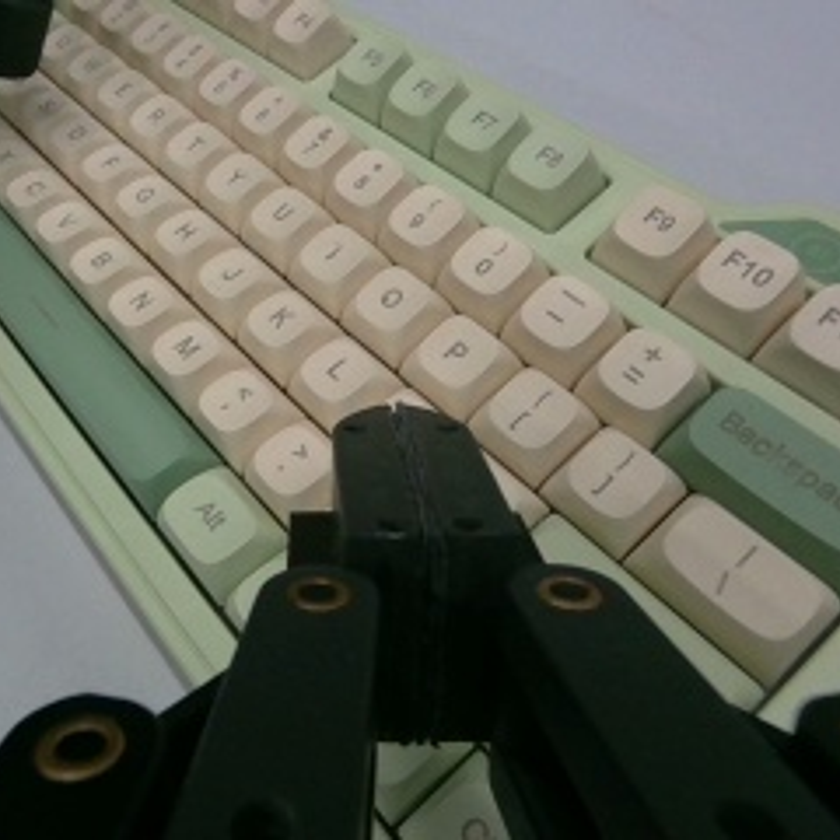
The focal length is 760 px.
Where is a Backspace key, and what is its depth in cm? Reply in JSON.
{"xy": [796, 474], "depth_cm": 12.0}
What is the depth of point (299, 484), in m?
0.14
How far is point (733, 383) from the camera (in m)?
0.14
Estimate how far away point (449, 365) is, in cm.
14.7
